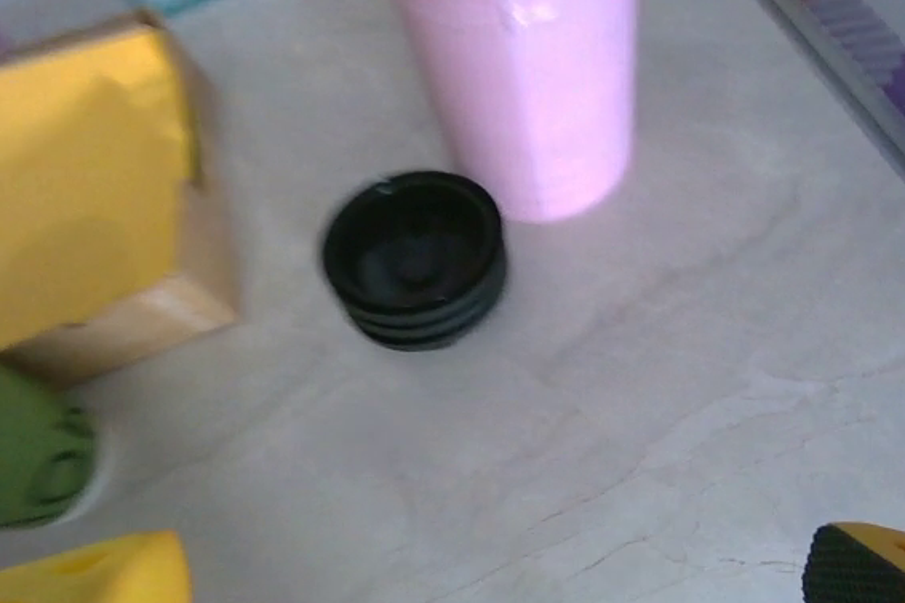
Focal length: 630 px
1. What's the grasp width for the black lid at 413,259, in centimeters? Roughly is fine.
My estimate is 8 cm.
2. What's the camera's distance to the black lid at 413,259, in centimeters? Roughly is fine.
Depth: 31 cm.
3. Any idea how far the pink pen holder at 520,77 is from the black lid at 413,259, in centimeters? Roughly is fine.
11 cm or so.
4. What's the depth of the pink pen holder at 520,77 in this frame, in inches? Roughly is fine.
Depth: 10 in.
